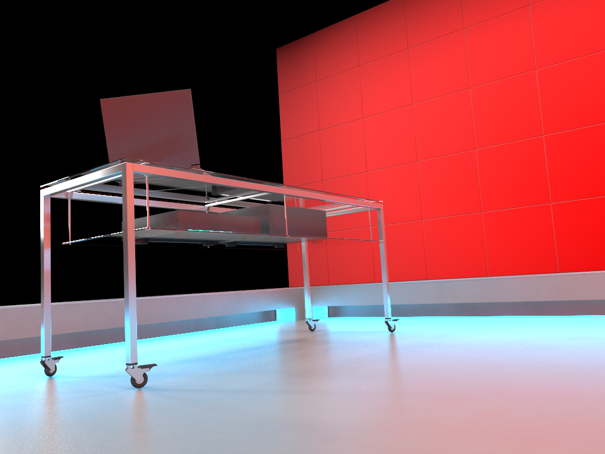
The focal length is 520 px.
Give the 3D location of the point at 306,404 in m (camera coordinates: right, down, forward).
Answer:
(0.01, 0.41, 1.21)

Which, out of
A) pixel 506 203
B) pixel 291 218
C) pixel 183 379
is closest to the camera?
pixel 183 379

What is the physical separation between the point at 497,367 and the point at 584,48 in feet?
10.0

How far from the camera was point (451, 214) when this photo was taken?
13.9 ft

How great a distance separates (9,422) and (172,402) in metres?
0.36

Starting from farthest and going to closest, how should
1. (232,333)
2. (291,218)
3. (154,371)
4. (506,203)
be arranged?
(506,203)
(232,333)
(291,218)
(154,371)

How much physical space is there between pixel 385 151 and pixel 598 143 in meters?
1.67

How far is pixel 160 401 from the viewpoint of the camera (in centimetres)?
134

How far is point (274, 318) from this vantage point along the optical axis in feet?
13.6

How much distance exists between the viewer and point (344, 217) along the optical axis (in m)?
4.87

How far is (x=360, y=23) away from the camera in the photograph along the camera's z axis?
16.0 feet

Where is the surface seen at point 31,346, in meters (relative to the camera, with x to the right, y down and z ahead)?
(-1.39, 0.61, 2.68)

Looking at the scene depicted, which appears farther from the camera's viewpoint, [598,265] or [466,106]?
[466,106]

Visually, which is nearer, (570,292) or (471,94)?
(570,292)

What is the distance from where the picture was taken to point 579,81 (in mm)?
3685

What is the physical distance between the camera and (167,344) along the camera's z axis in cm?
279

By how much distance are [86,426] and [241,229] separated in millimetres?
1137

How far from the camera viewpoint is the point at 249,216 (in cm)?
238

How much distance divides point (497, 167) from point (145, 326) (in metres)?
2.79

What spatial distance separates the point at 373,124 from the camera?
4723mm

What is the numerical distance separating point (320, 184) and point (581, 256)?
2.36m

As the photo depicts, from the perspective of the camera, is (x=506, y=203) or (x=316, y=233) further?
(x=506, y=203)

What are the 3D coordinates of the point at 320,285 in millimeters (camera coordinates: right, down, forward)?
(172, 556, 5005)
